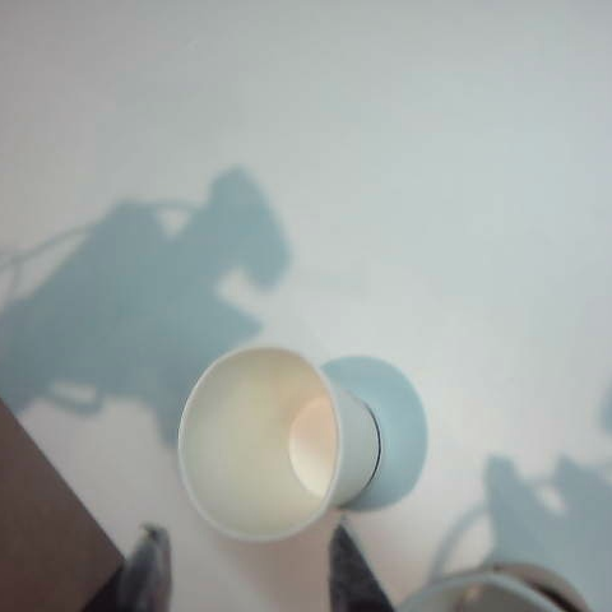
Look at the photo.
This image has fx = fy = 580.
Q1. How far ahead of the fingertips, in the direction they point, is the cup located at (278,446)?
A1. 0.168 meters

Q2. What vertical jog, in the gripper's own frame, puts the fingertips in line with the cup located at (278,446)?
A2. 0.151 meters down

